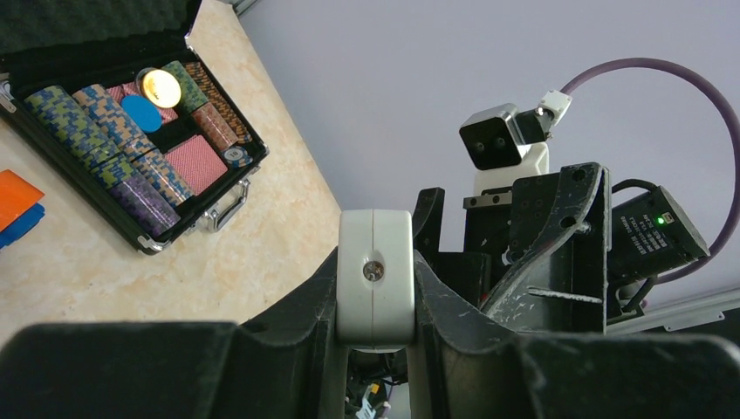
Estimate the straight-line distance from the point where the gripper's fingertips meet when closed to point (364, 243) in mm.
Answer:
54

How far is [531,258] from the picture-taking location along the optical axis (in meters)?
0.19

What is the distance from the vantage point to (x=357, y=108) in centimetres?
86.4

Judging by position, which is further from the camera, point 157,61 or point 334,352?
point 157,61

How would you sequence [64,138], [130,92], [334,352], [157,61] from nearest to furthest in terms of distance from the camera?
[334,352] → [64,138] → [130,92] → [157,61]

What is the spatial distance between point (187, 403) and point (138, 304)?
0.45 metres

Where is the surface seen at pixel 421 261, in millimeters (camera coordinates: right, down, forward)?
(15, 17, 126)

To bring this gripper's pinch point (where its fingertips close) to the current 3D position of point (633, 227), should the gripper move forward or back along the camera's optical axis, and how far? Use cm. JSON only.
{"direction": "forward", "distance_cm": 11.2}

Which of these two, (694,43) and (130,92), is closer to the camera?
(130,92)

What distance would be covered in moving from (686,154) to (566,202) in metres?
0.69

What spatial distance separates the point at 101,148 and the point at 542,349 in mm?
465

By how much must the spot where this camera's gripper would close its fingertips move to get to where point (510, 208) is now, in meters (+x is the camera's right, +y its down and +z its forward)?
(0.097, -0.020, 0.122)

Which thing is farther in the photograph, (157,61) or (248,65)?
(248,65)

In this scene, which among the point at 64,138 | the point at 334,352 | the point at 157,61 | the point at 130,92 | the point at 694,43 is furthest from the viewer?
the point at 694,43

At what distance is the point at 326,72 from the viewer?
0.86m

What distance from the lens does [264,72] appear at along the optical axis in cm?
82.7

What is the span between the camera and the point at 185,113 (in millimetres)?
539

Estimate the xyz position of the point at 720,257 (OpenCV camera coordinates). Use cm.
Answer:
(66.8, 9.4, 72.4)

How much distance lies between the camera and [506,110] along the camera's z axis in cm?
26.8

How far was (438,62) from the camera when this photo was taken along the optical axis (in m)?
0.79

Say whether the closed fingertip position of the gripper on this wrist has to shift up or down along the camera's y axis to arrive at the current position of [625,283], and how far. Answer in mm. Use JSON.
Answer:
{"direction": "down", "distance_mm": 34}

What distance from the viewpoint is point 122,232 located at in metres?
0.41

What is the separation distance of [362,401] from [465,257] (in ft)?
1.54

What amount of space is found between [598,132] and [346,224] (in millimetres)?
787

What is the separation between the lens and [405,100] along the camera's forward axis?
0.83 meters

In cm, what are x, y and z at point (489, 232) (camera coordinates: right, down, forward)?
(8.5, 1.7, 28.5)

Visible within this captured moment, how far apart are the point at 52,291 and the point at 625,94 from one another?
0.89 m
